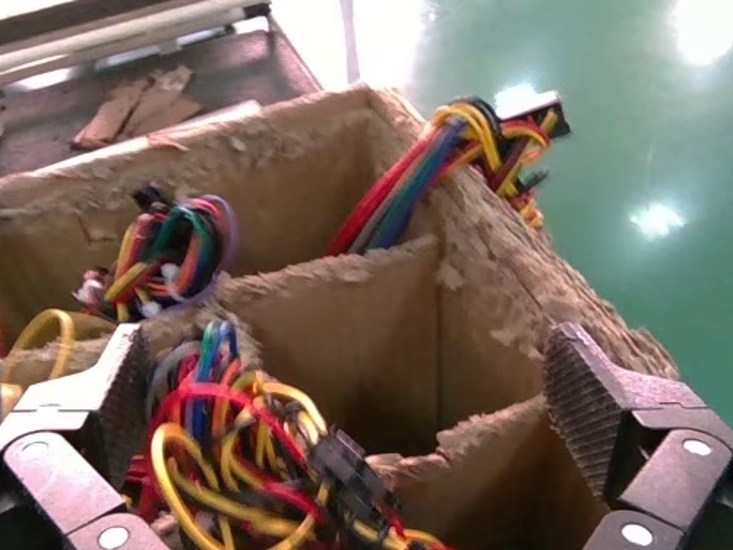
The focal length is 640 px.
camera distance: pixel <68, 206> less than pixel <688, 262>?
A: Yes
B: No
Answer: A
camera distance: pixel <168, 18> less than pixel <303, 47>?
A: No
B: Yes
Answer: B
camera distance: pixel <59, 252> less than pixel <94, 325>?
A: Yes
B: No
Answer: B
